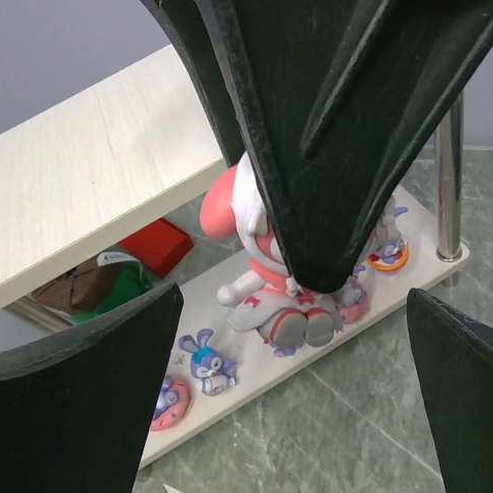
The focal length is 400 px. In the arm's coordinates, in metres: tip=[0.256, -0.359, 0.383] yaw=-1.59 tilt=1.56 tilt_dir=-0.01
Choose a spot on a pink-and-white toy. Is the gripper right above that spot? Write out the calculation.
Pink-and-white toy: pixel (272, 278)
Where the gripper would land: (291, 296)
Error right in the picture ~ 0.006 m (measured parallel to the ground, though from here the point appears left of the landing spot)
Error up in the picture ~ -0.017 m (measured parallel to the ground, though from here the point appears above the landing spot)
Picture right, in the arm's axes = (cos(yaw), sin(yaw)) = (cos(-1.59), sin(-1.59)) = (-0.019, -1.000)
Picture up, in the arm's axes = (-sin(yaw), cos(yaw)) = (1.000, -0.019)
Move = error right * picture right + error up * picture up = 0.006 * (-0.019, -1.000) + (-0.017) * (1.000, -0.019) = (-0.017, -0.006) m
Goal = tip + move = (0.256, -0.359) + (-0.017, -0.006) = (0.239, -0.365) m
Length of the move = sqrt((-0.017)**2 + (-0.006)**2) = 0.018 m
Lined up (within 0.02 m)? 0.018 < 0.02, so yes
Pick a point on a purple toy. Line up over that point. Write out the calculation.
Purple toy: pixel (171, 402)
Where the gripper would land: (291, 296)
Error right in the picture ~ -0.231 m
Error up in the picture ~ 0.064 m (measured parallel to the ground, though from here the point appears below the landing spot)
Picture right, in the arm's axes = (cos(yaw), sin(yaw)) = (cos(-1.59), sin(-1.59)) = (-0.019, -1.000)
Picture up, in the arm's axes = (-sin(yaw), cos(yaw)) = (1.000, -0.019)
Move = error right * picture right + error up * picture up = -0.231 * (-0.019, -1.000) + 0.064 * (1.000, -0.019) = (0.068, 0.230) m
Goal = tip + move = (0.256, -0.359) + (0.068, 0.230) = (0.324, -0.129) m
Length of the move = sqrt(0.068**2 + 0.230**2) = 0.240 m
Lined up before moving (within 0.02 m)? 0.240 >= 0.02, so no
